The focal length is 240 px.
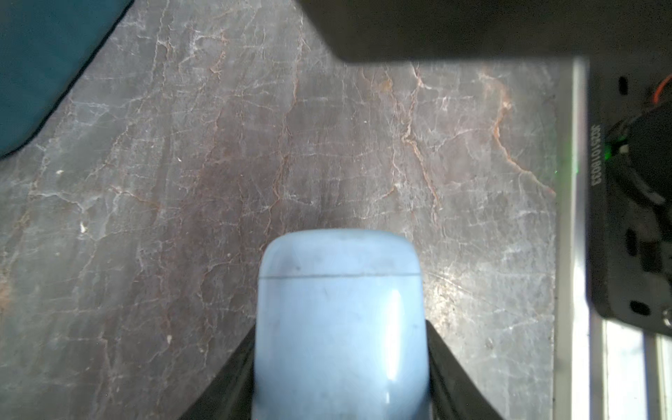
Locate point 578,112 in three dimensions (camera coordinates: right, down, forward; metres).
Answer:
(0.176, -0.063, 0.172)

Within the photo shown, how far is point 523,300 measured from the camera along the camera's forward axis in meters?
0.142

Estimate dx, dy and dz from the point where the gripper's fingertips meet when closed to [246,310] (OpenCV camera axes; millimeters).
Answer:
(-56, 10, 46)

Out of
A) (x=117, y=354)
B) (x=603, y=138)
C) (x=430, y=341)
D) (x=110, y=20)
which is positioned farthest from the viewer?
(x=110, y=20)

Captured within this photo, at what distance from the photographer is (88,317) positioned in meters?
0.140

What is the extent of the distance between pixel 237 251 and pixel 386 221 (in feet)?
0.321

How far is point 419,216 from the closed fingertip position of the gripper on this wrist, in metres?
0.091

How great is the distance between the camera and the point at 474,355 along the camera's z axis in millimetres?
134

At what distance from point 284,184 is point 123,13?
21.3cm

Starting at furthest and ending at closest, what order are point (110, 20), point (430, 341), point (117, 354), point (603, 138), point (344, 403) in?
1. point (110, 20)
2. point (603, 138)
3. point (117, 354)
4. point (430, 341)
5. point (344, 403)

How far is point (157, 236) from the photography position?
153 millimetres

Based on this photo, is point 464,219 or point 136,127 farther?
point 136,127

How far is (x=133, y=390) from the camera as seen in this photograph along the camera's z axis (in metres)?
0.130

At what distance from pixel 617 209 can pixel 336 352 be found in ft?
0.661

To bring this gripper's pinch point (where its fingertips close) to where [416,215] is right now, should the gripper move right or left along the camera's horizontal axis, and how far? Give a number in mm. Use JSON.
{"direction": "right", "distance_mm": 51}

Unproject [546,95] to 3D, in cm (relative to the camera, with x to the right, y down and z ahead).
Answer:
(16.0, -7.8, 18.1)

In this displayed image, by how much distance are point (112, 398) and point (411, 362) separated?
0.548ft

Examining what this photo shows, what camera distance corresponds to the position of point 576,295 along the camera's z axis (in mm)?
142

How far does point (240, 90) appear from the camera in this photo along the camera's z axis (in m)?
0.184

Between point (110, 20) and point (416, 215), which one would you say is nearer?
point (416, 215)

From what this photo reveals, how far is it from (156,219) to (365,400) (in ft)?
0.535

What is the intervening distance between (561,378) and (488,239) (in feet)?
0.257

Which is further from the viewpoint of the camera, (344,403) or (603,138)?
(603,138)

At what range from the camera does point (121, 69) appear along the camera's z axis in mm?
190

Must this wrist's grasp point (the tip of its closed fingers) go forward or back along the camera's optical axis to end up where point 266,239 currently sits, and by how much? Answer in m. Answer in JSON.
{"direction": "forward", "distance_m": 0.057}

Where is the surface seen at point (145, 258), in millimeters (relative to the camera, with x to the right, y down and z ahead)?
(-123, 33, 150)

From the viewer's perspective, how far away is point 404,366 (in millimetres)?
70
